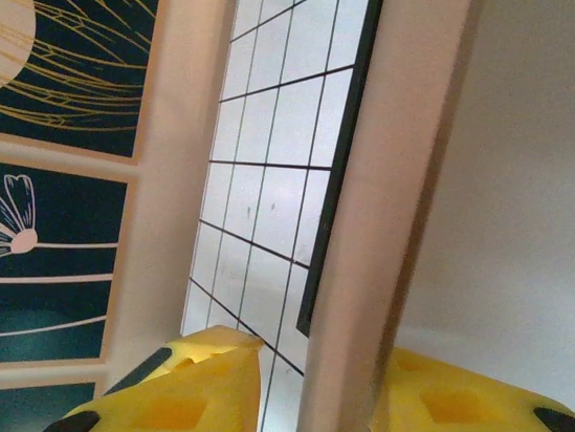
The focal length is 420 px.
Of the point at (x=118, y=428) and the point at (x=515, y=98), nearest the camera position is the point at (x=118, y=428).
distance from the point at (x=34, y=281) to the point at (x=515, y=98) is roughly 27 inches
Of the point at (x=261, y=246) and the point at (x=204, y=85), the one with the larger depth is the point at (x=204, y=85).
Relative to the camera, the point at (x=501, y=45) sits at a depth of 10 inches.
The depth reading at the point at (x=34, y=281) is 26 inches.
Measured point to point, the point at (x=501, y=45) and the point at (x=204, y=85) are 23 inches apart.
